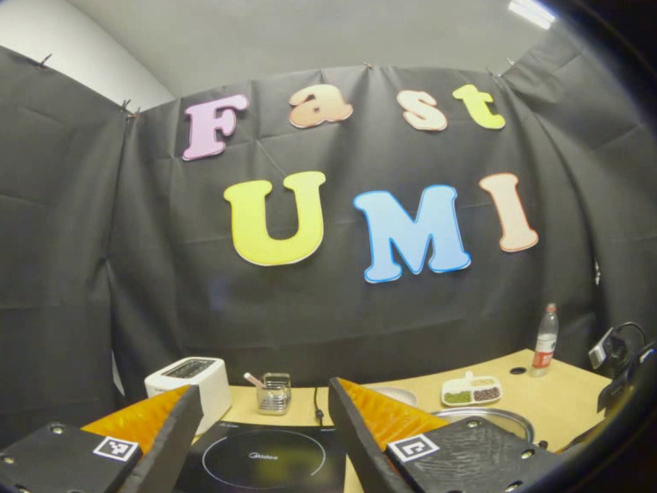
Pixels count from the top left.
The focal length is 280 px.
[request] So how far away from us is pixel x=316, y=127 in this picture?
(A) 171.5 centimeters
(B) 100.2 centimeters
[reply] (B) 100.2 centimeters
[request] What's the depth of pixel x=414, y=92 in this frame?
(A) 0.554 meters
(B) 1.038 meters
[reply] (B) 1.038 meters
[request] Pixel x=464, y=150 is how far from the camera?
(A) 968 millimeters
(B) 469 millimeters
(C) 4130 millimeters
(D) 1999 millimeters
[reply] (A) 968 millimeters
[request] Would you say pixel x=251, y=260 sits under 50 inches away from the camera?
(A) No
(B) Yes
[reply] (B) Yes
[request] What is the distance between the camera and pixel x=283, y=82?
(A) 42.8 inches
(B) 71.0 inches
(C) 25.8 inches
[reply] (A) 42.8 inches
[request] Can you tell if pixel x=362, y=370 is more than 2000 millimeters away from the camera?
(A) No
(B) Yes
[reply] (A) No
